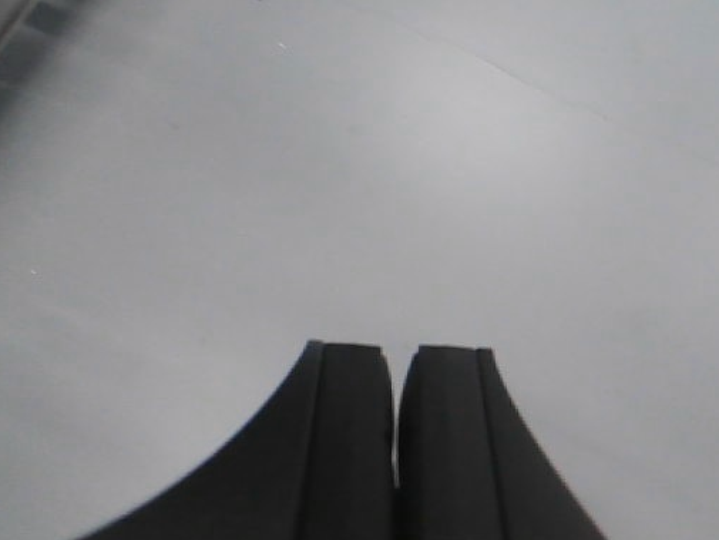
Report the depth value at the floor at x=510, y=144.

around 1.183 metres

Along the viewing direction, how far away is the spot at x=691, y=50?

around 1.275 metres

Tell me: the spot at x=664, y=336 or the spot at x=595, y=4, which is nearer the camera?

the spot at x=664, y=336

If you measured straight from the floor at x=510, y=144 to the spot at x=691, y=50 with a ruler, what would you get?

around 0.414 metres

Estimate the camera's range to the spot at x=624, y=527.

around 0.982 metres

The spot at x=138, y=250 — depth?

around 1.087 metres

